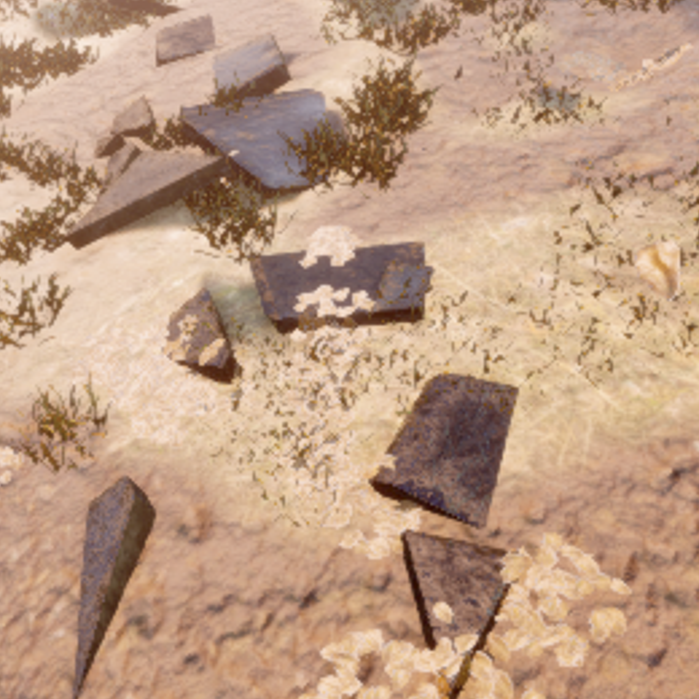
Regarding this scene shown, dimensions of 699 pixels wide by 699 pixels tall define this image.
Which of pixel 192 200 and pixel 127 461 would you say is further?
pixel 192 200

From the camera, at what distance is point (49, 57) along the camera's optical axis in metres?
13.4

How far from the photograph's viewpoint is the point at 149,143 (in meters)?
10.3

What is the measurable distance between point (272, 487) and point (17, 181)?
604 centimetres

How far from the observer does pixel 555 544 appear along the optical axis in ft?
18.7

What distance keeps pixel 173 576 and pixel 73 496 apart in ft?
3.88

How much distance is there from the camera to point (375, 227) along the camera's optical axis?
8436 millimetres

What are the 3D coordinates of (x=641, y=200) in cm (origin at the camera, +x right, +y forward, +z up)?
(258, 794, 139)

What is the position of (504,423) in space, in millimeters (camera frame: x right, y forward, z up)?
(1046, 6449, -447)

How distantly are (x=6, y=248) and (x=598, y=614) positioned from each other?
22.0ft

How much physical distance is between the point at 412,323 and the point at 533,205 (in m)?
1.86

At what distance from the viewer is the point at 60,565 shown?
6.29 meters

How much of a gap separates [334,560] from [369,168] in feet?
14.9

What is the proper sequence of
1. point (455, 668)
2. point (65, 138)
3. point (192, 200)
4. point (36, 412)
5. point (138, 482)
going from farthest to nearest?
point (65, 138)
point (192, 200)
point (36, 412)
point (138, 482)
point (455, 668)

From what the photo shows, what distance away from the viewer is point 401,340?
23.8ft

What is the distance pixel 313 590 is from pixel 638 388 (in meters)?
2.63

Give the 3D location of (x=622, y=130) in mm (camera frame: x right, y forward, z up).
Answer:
(2741, 8806, 2261)

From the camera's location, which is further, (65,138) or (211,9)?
(211,9)

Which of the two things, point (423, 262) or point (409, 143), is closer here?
point (423, 262)

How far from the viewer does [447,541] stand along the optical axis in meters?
5.79

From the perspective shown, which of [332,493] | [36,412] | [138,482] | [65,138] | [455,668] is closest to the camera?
[455,668]

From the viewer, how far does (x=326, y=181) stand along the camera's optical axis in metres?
9.07

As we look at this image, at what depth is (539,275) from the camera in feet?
24.6
